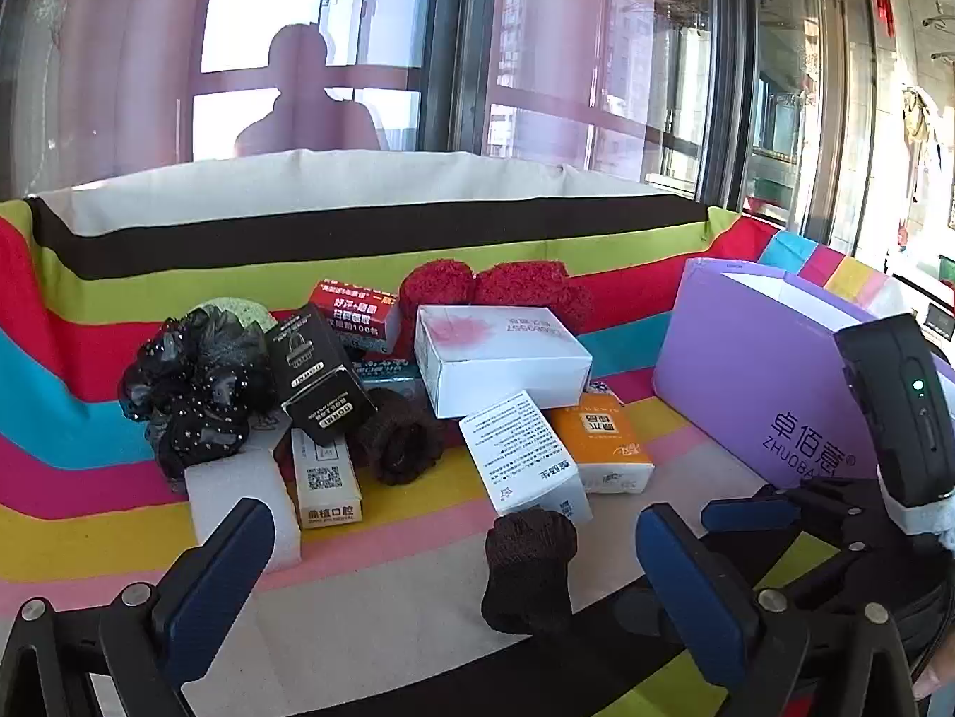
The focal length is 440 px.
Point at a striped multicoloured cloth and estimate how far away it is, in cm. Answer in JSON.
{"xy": [360, 663], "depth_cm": 14.3}
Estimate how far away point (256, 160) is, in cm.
31.1
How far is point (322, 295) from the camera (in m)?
0.276
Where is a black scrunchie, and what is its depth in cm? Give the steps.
Location: (399, 440)
Edge pixels: (385, 483), (412, 402)
Size in pixels = √((412 - 385)² + (483 - 402)²) = 85 px
Real size ≈ 4.6 cm
Distance = focal length · real size / size in pixels = 440 · 4.6 / 85 = 23.8 cm
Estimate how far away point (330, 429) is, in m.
0.224
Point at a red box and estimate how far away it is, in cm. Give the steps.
Location: (364, 319)
Edge pixels: (317, 306), (400, 327)
Size in pixels = √((400 - 317)² + (327 - 306)²) = 86 px
Real size ≈ 5.7 cm
Distance = focal length · real size / size in pixels = 440 · 5.7 / 86 = 29.2 cm
